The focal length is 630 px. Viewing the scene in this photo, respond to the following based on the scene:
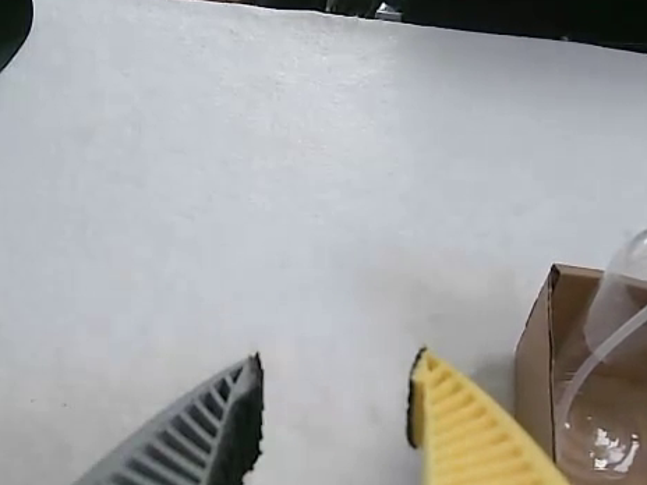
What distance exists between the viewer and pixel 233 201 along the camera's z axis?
336 millimetres

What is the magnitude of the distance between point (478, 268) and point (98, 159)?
217 mm

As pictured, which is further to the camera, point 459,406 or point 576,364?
point 576,364

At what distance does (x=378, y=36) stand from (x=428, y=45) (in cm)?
3.7

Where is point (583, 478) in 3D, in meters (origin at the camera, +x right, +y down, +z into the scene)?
(0.094, 0.085, 0.230)

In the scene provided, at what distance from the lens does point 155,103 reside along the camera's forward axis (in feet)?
1.291

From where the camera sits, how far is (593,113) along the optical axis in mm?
403

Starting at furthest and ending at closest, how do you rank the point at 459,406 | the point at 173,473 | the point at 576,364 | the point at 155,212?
the point at 155,212 → the point at 576,364 → the point at 459,406 → the point at 173,473

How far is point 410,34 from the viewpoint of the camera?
46.4 cm

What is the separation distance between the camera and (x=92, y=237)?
0.313m

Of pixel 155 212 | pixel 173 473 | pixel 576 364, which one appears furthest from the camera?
pixel 155 212

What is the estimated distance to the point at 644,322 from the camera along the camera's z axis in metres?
0.177

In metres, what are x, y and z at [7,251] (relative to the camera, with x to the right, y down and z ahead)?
(-0.154, 0.004, 0.304)

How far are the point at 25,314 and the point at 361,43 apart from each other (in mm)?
293

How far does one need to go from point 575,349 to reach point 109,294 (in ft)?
0.652

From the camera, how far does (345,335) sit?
10.97 inches

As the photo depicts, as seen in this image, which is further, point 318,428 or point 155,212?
point 155,212

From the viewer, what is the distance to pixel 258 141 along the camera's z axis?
1.221ft

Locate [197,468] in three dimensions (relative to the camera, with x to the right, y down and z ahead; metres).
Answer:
(-0.019, 0.034, 0.094)

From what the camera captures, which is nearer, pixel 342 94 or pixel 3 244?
pixel 3 244

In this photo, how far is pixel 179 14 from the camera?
47.1 centimetres

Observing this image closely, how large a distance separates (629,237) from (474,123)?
0.115m

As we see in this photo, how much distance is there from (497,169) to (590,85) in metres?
0.118
